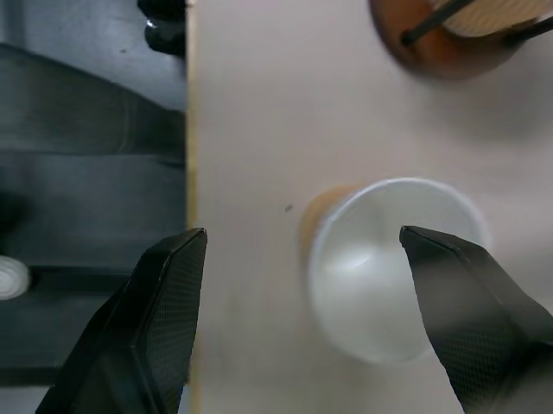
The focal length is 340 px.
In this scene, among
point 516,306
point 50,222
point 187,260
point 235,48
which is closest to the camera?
point 516,306

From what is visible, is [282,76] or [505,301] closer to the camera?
[505,301]

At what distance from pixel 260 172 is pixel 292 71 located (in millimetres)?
62

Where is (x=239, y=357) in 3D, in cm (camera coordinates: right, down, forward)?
(-2.0, 9.5, 21.5)

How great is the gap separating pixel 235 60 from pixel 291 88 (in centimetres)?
3.5

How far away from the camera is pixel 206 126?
195 millimetres

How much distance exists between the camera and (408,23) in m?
0.196

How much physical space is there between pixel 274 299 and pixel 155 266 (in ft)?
0.488

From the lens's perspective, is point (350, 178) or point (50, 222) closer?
point (350, 178)

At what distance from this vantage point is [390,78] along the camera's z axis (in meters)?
0.205

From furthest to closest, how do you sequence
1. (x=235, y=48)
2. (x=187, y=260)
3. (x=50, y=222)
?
(x=50, y=222) > (x=235, y=48) > (x=187, y=260)

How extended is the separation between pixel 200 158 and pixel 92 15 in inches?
33.87

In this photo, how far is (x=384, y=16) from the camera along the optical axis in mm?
194

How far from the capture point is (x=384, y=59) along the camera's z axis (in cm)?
20.3

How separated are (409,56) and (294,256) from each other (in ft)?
0.457

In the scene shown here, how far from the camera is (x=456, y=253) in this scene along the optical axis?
0.077m

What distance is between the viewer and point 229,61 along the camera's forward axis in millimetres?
192

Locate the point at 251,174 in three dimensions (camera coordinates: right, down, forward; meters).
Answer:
(-0.012, -0.019, 0.202)

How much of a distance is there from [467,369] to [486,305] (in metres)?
0.015

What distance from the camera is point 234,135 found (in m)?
0.198

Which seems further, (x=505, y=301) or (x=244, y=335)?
(x=244, y=335)

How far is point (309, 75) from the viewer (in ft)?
0.652

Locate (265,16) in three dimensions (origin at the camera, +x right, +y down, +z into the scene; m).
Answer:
(-0.004, -0.108, 0.191)
